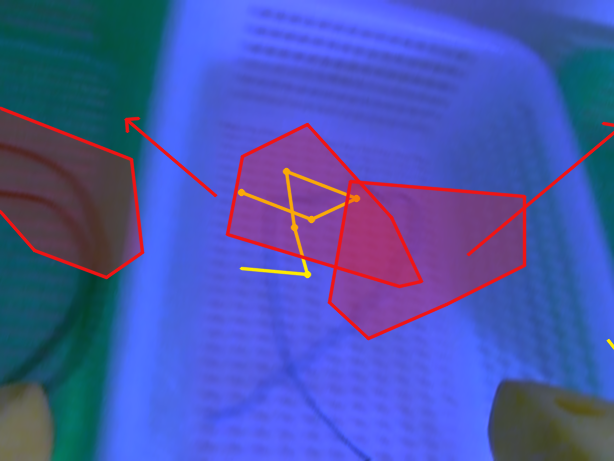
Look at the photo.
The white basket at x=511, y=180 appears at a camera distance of 15.4 inches.
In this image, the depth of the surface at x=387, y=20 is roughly 14.8 inches.
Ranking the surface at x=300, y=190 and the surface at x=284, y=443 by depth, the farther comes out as the surface at x=300, y=190.
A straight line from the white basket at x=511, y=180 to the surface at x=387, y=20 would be 5.5 inches long.
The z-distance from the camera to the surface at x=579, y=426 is 3.0 inches.
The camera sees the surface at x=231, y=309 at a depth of 13.9 inches.
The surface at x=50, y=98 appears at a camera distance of 14.9 inches.
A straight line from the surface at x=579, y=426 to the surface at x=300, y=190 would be 13.4 inches long.
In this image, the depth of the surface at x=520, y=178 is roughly 15.1 inches.
